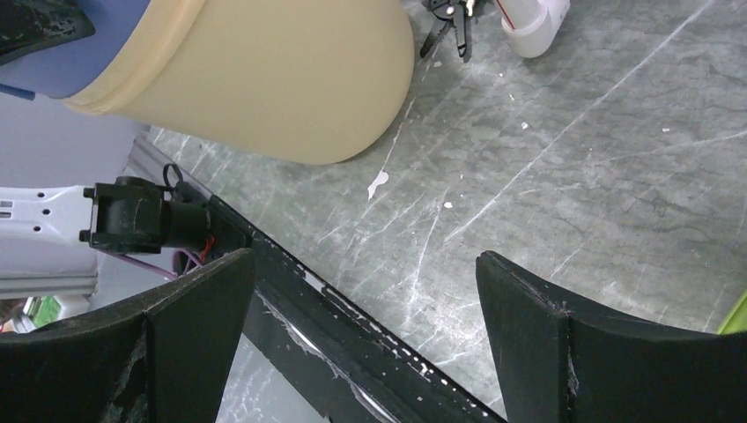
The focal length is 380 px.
### how far is the blue container @ (53, 72) away from the gripper tips
Use mm. Format: JSON
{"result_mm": 184}

### Determine the left-right offset of the bucket @ (273, 78) from the fingertips. Use mm. Format: JSON Count right as positive.
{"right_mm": -65}

### Along the direction of approach, how far does the bucket @ (273, 78) lie ahead of the tips (mm)? Format: JSON
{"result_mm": 146}

